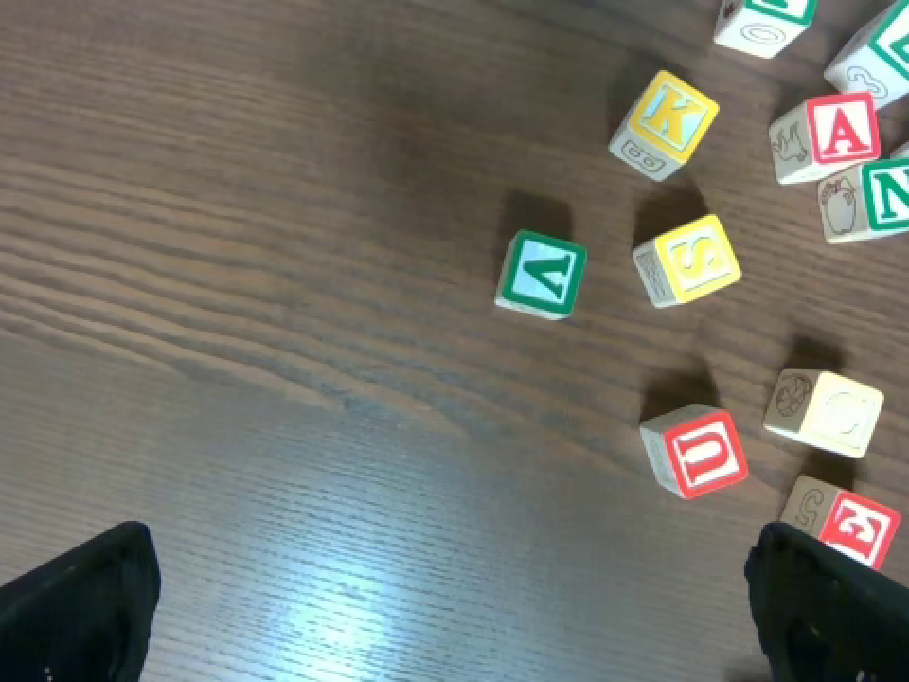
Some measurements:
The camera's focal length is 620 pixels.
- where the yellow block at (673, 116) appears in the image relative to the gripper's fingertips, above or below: above
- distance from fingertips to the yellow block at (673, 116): 231 millimeters
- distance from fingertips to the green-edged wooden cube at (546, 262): 180 millimeters
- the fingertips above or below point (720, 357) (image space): below
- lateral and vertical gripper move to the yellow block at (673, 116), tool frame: right: 96 millimeters, up: 44 millimeters
